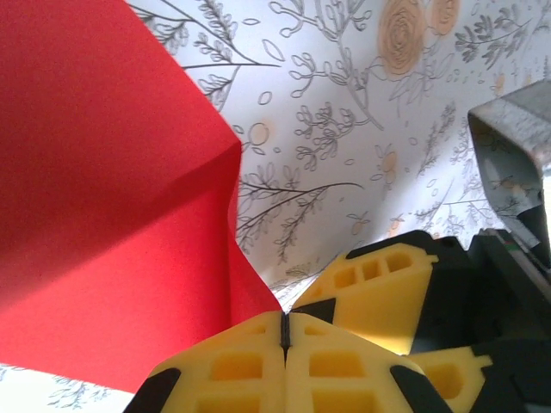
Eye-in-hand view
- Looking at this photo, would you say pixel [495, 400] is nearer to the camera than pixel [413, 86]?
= Yes.
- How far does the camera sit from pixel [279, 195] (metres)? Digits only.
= 0.148
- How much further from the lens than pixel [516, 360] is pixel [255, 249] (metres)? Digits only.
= 0.054
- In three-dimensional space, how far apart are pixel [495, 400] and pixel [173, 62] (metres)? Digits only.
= 0.132
